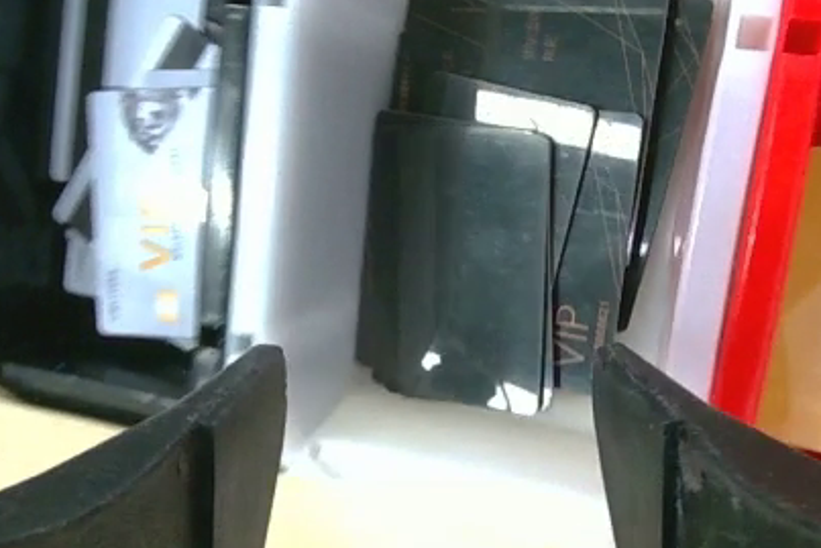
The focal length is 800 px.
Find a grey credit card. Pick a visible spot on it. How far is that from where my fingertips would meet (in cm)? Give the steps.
Where the fingertips would meet: pixel (437, 360), depth ≈ 15.0 cm
Grey credit card: pixel (147, 131), depth ≈ 27.4 cm
Ahead = object depth - fingertip depth = 27.4 - 15.0 = 12.4 cm
Right of the fingertips ≈ -10.1 cm
Down from the fingertips ≈ -6.5 cm
Straight-line distance = √(ahead² + right² + down²) = √(12.4² + (-10.1)² + (-6.5)²) = 17.3 cm
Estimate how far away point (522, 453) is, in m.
0.238
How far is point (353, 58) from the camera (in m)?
0.227
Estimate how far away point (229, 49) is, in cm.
19.9
